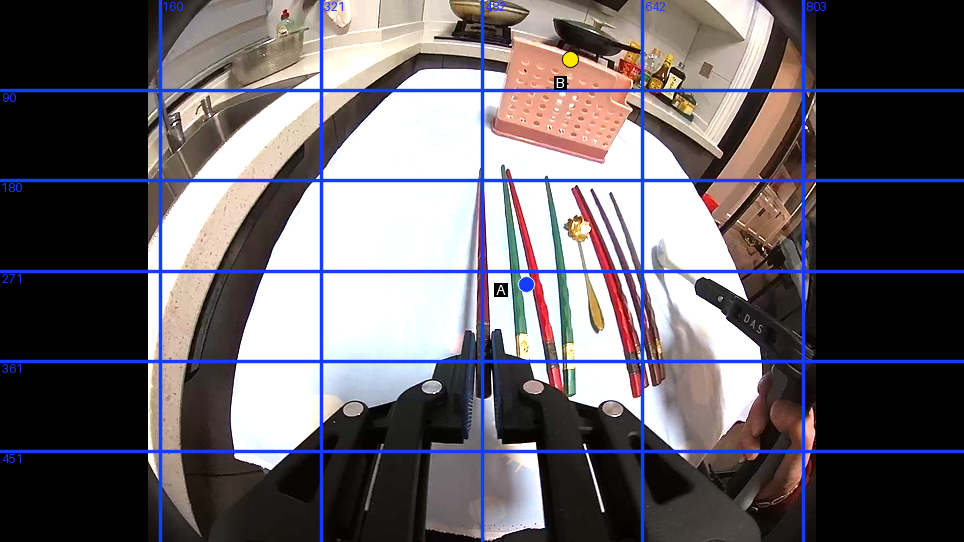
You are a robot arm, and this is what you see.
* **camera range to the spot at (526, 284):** 0.204 metres
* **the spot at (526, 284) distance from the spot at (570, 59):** 0.275 metres
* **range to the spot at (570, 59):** 0.217 metres
